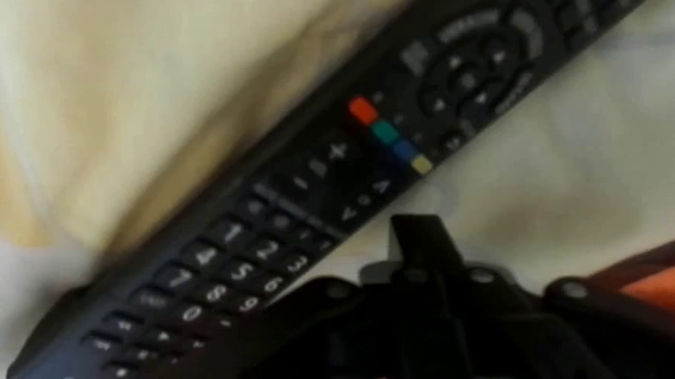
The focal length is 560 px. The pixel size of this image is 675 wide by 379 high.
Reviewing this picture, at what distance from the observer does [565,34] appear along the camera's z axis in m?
0.141

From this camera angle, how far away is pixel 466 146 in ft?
0.532

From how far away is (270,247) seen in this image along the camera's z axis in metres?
0.156

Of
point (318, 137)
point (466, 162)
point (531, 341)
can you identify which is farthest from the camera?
point (466, 162)

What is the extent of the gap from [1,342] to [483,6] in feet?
0.554

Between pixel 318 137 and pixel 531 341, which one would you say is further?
pixel 318 137

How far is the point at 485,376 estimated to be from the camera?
0.106 metres

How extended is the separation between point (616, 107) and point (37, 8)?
153mm

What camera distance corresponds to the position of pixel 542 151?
166 millimetres

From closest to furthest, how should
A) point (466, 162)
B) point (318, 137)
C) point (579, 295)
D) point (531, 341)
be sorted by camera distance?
point (531, 341) → point (579, 295) → point (318, 137) → point (466, 162)

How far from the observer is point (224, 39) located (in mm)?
136

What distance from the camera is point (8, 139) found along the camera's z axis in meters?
0.141

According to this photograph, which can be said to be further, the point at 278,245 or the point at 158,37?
the point at 278,245

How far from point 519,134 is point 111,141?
0.367 ft

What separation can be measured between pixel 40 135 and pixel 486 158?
4.78 inches

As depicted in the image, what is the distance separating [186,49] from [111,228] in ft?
0.182

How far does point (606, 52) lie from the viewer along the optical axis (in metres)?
0.155

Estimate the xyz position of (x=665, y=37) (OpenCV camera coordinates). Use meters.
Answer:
(0.087, -0.040, 0.155)

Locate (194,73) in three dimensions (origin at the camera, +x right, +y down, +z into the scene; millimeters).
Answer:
(-36, -29, 139)

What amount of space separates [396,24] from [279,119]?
38 millimetres

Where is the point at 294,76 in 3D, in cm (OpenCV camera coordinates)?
(-1.1, -2.9, 14.4)

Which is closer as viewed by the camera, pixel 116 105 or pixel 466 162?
pixel 116 105

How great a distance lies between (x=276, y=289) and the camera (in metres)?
0.167
